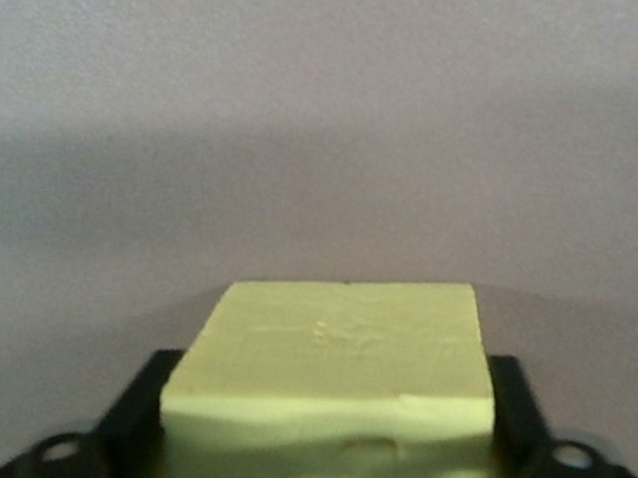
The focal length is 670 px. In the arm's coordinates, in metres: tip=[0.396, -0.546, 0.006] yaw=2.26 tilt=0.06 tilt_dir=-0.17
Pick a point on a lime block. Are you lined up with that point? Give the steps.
Lime block: pixel (325, 404)
Going straight down, the gripper lands at: (336, 403)
Offset right in the picture ≈ 0.003 m
Offset up in the picture ≈ 0.024 m
Picture right, in the arm's axes = (cos(yaw), sin(yaw)) = (cos(2.26), sin(2.26)) = (-0.636, 0.772)
Picture up, in the arm's axes = (-sin(yaw), cos(yaw)) = (-0.772, -0.636)
Move = offset right * picture right + offset up * picture up = 0.003 * (-0.636, 0.772) + 0.024 * (-0.772, -0.636) = (-0.020, -0.013) m
New position = tip + move = (0.396, -0.546) + (-0.020, -0.013) = (0.376, -0.559) m
Length of the move = sqrt((-0.020)^2 + (-0.013)^2) = 0.024 m
Lined up (within 0.02 m)? 0.024 >= 0.02, so no
